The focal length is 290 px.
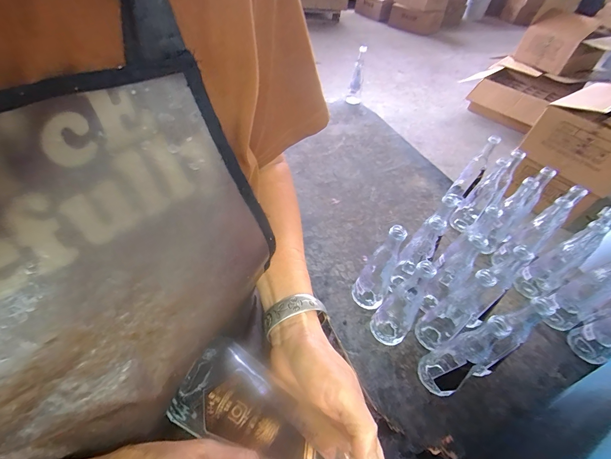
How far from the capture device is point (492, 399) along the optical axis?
0.514 meters

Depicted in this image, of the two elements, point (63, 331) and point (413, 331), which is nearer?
point (63, 331)

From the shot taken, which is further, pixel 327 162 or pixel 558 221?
pixel 327 162

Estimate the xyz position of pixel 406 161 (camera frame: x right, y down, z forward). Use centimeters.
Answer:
(35.4, -23.7, 101.9)

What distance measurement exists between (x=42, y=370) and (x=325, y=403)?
0.535 ft

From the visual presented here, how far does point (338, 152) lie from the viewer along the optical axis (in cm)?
100.8

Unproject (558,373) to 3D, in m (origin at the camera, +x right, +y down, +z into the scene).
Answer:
(0.494, 0.281, 0.568)

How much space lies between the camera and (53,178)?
127 millimetres

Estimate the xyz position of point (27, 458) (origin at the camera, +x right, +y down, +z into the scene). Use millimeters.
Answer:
(-153, 126, 160)

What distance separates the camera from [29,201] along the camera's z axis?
0.124 metres

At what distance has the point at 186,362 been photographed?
171mm

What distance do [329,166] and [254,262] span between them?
2.600ft

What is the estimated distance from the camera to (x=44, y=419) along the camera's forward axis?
134 millimetres

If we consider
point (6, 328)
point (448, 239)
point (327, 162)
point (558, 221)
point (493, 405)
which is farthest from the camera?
point (327, 162)

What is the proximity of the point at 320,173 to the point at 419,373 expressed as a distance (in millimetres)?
608

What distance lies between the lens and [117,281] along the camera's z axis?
144mm

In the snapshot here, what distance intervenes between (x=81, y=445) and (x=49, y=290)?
0.106 m

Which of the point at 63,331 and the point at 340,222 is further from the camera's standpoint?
the point at 340,222

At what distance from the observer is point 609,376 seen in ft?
2.187

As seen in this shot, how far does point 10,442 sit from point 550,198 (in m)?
1.958

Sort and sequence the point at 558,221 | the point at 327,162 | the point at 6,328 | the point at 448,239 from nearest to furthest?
1. the point at 6,328
2. the point at 558,221
3. the point at 448,239
4. the point at 327,162

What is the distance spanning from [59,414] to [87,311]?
0.163 feet

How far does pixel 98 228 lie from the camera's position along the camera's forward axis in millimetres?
141
